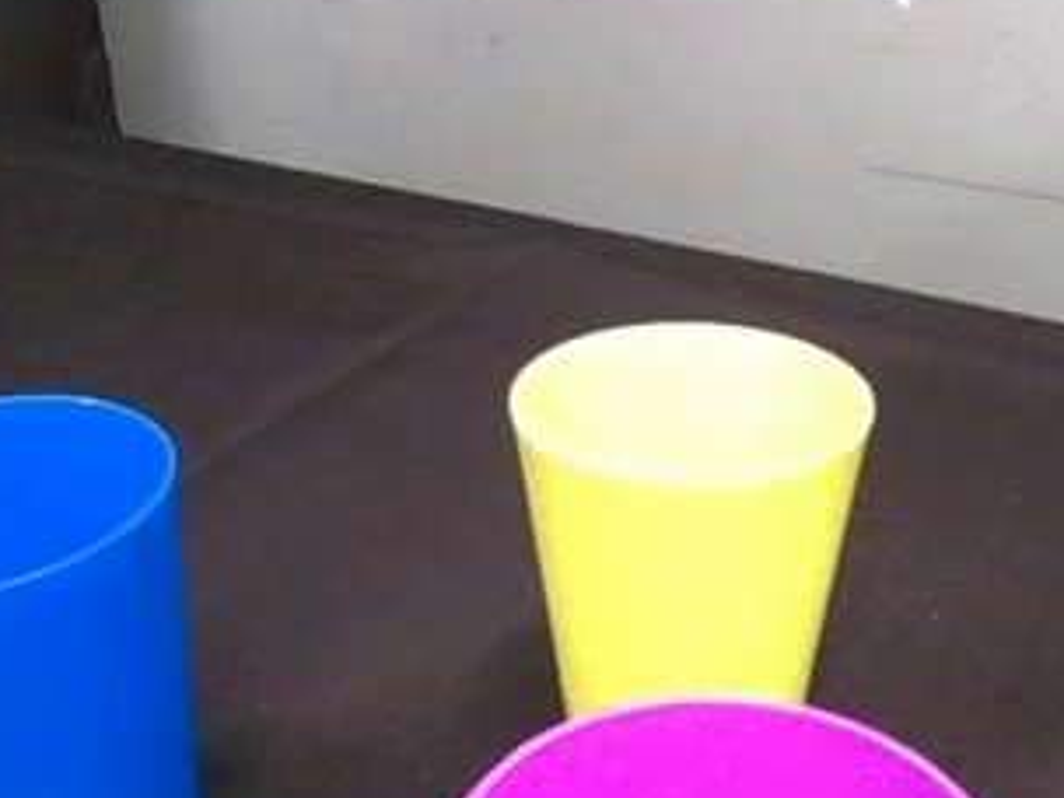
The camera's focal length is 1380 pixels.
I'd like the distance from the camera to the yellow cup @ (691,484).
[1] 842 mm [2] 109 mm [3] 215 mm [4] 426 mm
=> 3
